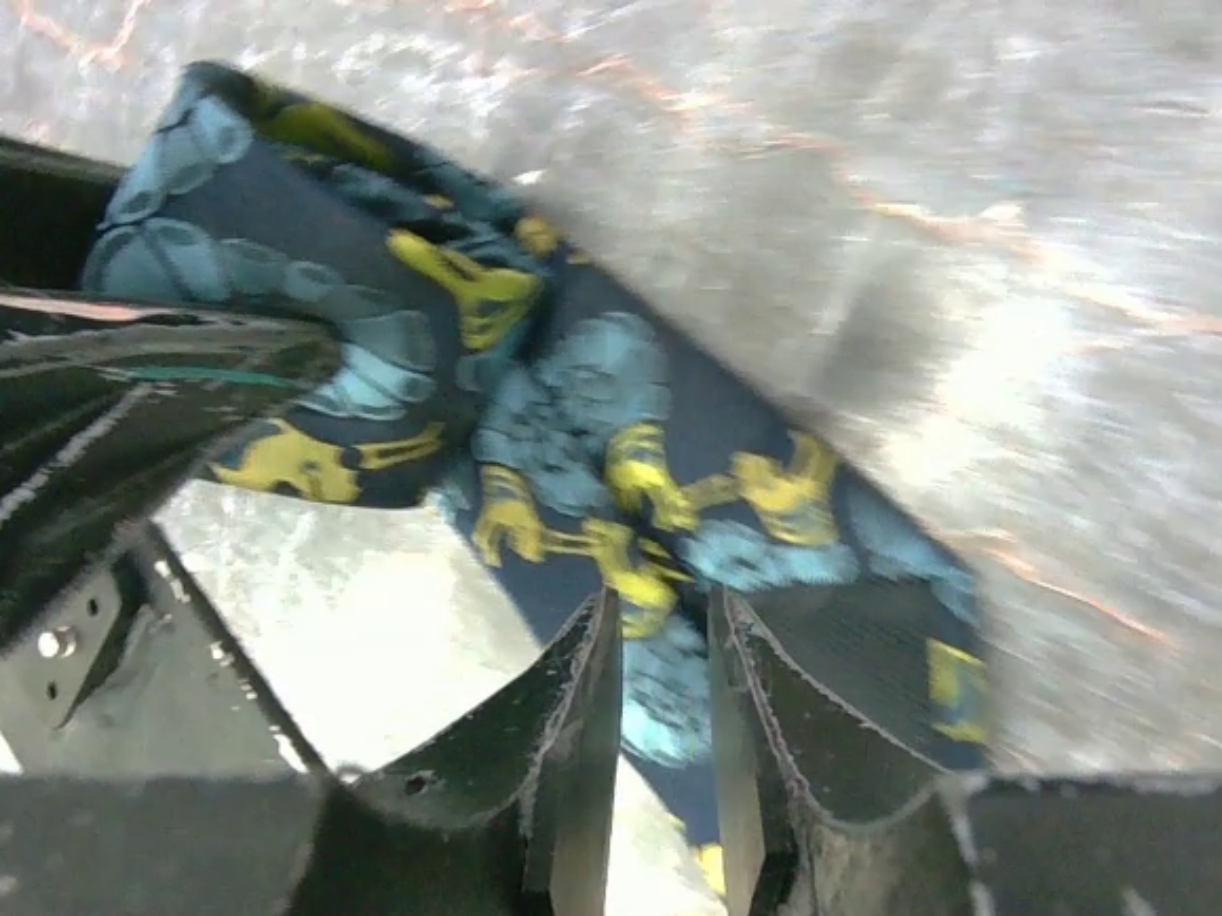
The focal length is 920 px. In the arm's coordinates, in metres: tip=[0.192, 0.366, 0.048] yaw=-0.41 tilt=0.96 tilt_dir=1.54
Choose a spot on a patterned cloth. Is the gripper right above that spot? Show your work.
Patterned cloth: at (524, 399)
Going straight down, the gripper lands at: (759, 588)
Gap right in the image ≈ -0.048 m
Gap up in the image ≈ 0.040 m
Image right, in the arm's axes = (cos(yaw), sin(yaw)) = (cos(-0.41), sin(-0.41)) = (0.917, -0.399)
Image up, in the arm's axes = (-sin(yaw), cos(yaw)) = (0.399, 0.917)
Move = gap right × image right + gap up × image up = -0.048 × (0.917, -0.399) + 0.040 × (0.399, 0.917) = (-0.028, 0.056) m
New position = tip + move = (0.192, 0.366) + (-0.028, 0.056) = (0.164, 0.422) m
Length of the move = √((-0.028)² + 0.056²) = 0.063 m
Lined up (within 0.02 m)? 0.063 ≥ 0.02, so no
